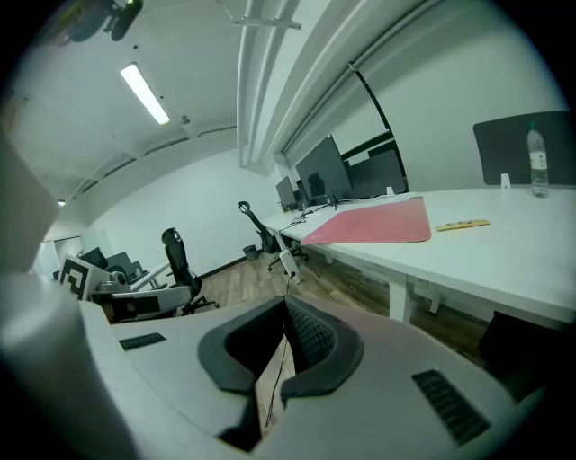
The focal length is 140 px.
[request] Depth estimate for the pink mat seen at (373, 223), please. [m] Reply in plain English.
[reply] Roughly 0.45 m from the viewpoint.
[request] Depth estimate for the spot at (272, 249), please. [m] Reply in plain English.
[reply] Roughly 1.88 m from the viewpoint.
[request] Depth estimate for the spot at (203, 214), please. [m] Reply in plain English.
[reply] Roughly 2.70 m from the viewpoint.
